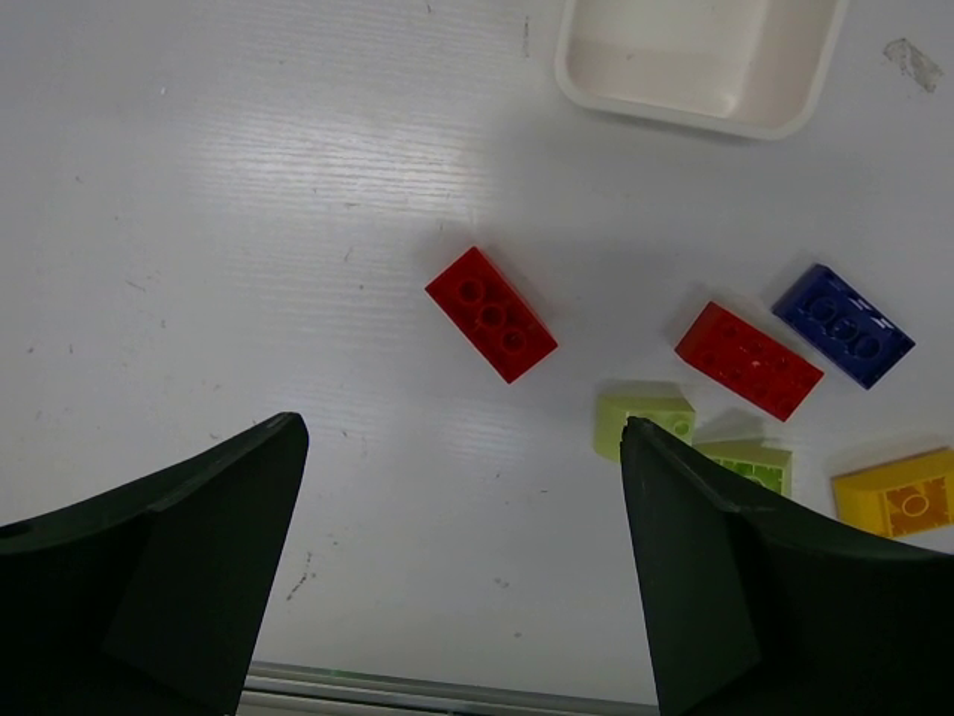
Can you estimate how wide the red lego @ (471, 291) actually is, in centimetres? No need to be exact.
That'd be about 3 cm.
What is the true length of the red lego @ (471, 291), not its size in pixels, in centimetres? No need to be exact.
About 6 cm, I think.
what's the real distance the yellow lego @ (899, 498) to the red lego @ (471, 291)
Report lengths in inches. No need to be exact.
Best guess: 10 in.
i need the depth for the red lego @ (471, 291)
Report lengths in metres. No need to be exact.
Maybe 0.28 m.
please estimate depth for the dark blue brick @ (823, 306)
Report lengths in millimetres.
About 286 mm.
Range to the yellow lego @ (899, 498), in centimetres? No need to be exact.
The yellow lego @ (899, 498) sits about 30 cm away.
